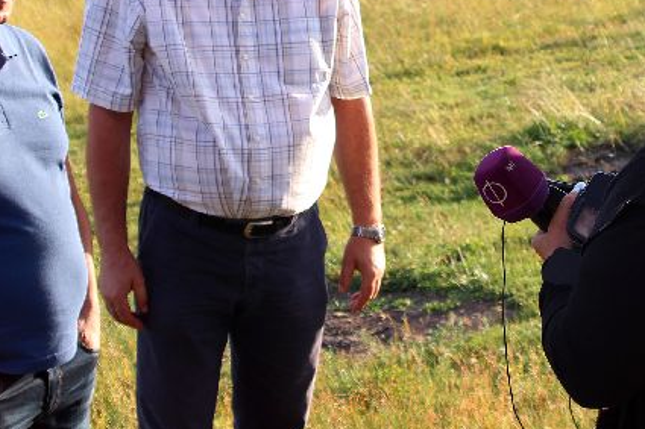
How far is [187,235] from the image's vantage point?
3.36 meters

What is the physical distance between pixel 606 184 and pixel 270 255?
1428 millimetres

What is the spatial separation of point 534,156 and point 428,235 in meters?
1.23

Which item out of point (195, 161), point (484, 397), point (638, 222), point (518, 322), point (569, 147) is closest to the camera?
point (638, 222)

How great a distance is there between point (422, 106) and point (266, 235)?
5.82 m

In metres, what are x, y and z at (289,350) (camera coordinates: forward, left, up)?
(3.48, 0.09, -0.36)

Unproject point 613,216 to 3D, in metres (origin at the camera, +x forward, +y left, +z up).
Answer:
(1.91, -0.44, 0.00)

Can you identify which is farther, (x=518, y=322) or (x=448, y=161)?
(x=448, y=161)

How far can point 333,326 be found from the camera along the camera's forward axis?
6.04 metres

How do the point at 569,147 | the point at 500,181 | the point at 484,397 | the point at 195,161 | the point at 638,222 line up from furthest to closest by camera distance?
the point at 569,147 → the point at 484,397 → the point at 195,161 → the point at 500,181 → the point at 638,222

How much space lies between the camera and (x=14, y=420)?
3.18 metres

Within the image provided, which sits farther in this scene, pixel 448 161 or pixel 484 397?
pixel 448 161

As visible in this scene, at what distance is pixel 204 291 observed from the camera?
3370mm

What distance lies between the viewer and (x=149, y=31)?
3.33 m

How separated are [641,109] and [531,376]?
143 inches

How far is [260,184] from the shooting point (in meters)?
3.32

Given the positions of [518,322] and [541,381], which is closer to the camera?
[541,381]

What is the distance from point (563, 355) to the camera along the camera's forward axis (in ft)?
6.52

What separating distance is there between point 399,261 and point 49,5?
342 inches

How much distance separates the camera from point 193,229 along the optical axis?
11.0ft

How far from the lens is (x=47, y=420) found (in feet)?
10.9

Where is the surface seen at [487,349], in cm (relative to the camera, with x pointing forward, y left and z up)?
(536, -69, -56)

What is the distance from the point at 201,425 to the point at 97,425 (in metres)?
1.73
